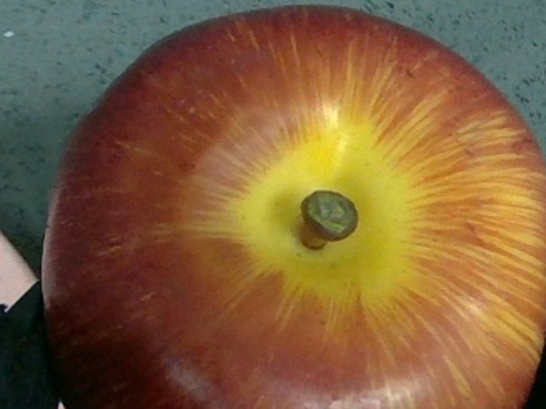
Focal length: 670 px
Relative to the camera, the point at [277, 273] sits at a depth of 7.9 centimeters.
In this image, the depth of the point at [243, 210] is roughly 8.1 centimeters.
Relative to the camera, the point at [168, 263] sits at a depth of 7.7 centimeters.
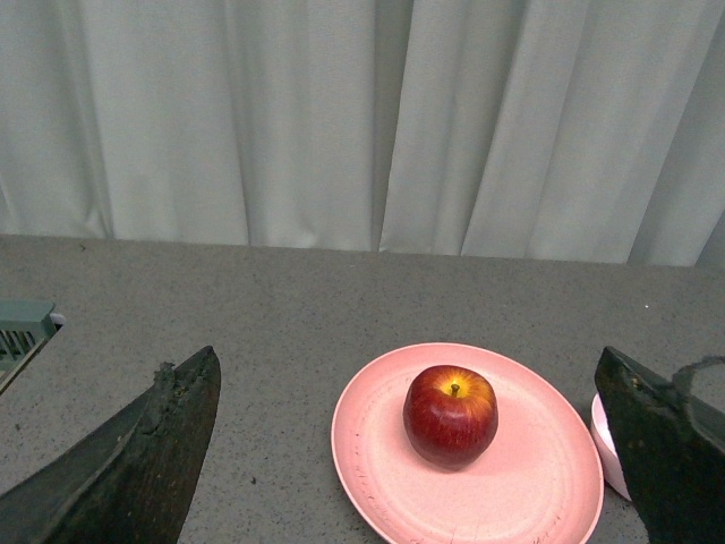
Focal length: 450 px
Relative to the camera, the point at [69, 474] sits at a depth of 6.3 centimeters.
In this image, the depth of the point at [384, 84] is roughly 58.1 centimeters.
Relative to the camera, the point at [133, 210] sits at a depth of 67.8 centimeters.
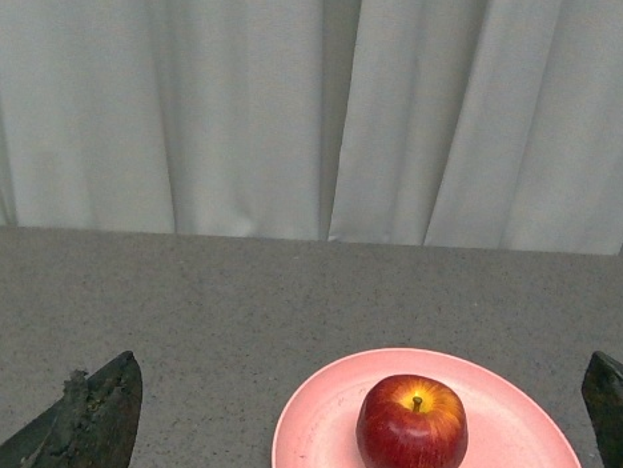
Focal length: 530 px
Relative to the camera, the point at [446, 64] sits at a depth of 60.9 centimeters.
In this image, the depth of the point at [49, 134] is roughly 64.0 centimeters.
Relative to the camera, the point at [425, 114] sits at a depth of 63.6 centimeters.
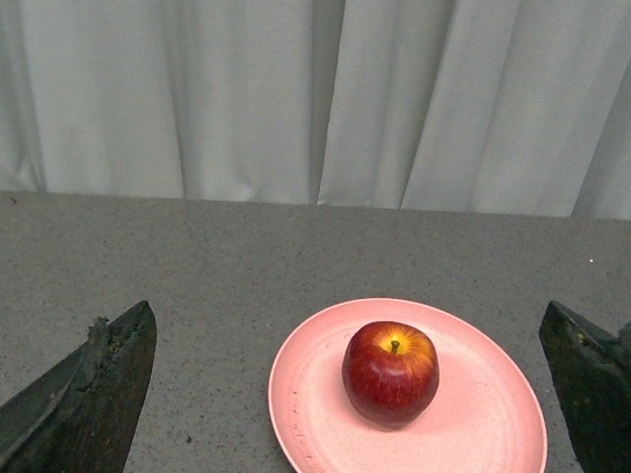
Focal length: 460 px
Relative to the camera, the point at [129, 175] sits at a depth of 67.3 centimeters.
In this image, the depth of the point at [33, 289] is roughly 50.9 centimeters.
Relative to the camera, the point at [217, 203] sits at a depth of 69.4 centimeters.
